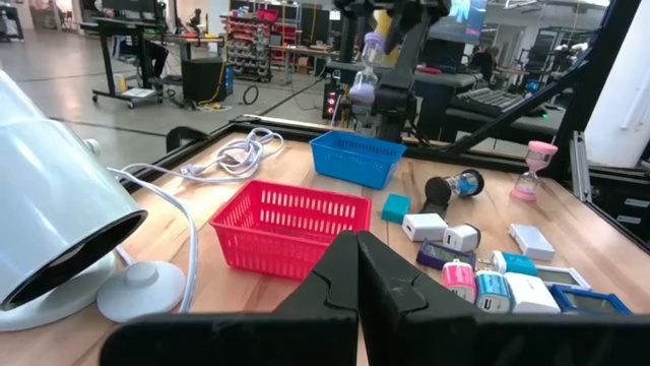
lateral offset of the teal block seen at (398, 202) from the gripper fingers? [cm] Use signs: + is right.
9.2
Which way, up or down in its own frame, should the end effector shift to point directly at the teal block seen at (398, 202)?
down
